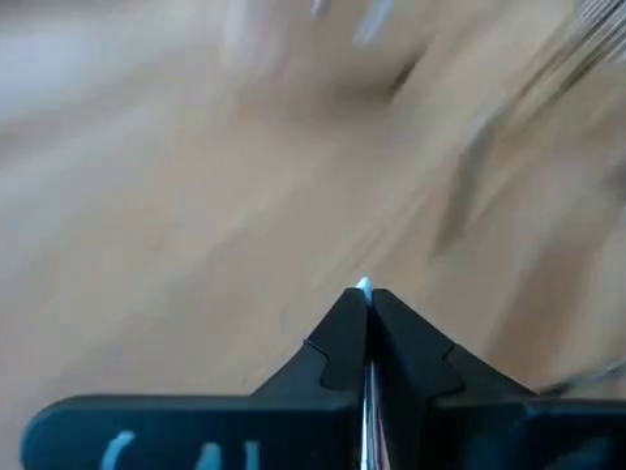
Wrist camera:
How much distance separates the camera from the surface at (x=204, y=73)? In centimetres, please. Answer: 25.1 cm
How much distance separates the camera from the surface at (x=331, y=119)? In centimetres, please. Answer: 26.6 cm
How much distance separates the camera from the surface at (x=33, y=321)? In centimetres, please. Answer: 16.9 cm
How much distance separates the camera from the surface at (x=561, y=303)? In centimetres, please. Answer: 25.8 cm
